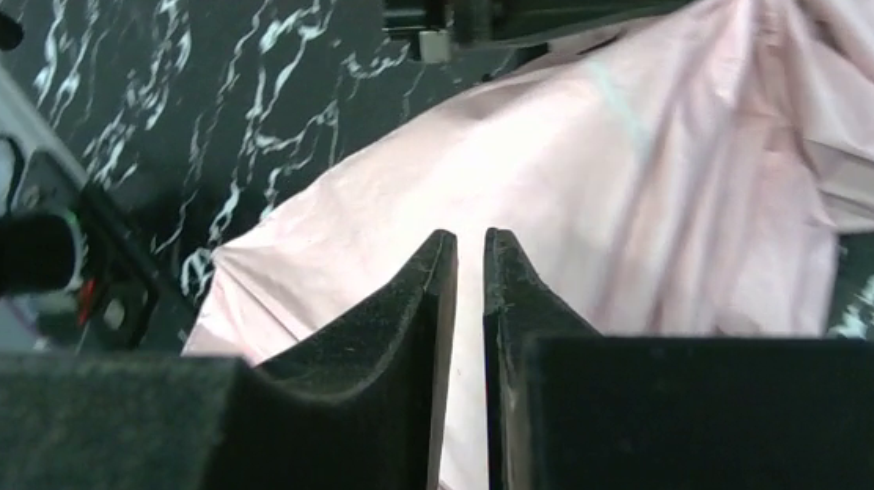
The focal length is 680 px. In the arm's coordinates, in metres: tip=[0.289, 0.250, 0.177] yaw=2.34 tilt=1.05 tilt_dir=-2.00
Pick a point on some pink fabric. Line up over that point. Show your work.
Pink fabric: pixel (675, 156)
Spot straight below the gripper: (566, 234)
Offset right in the picture ≈ 0.023 m
Offset up in the picture ≈ 0.022 m
Picture right, in the arm's axes = (cos(yaw), sin(yaw)) = (cos(2.34), sin(2.34)) = (-0.696, 0.718)
Picture up, in the arm's axes = (-sin(yaw), cos(yaw)) = (-0.718, -0.696)
Move = offset right × picture right + offset up × picture up = 0.023 × (-0.696, 0.718) + 0.022 × (-0.718, -0.696) = (-0.032, 0.001) m
Goal = tip + move = (0.289, 0.250) + (-0.032, 0.001) = (0.257, 0.251) m
Length of the move = √((-0.032)² + 0.001²) = 0.032 m
Lined up to begin with (within 0.02 m)? 0.032 ≥ 0.02, so no
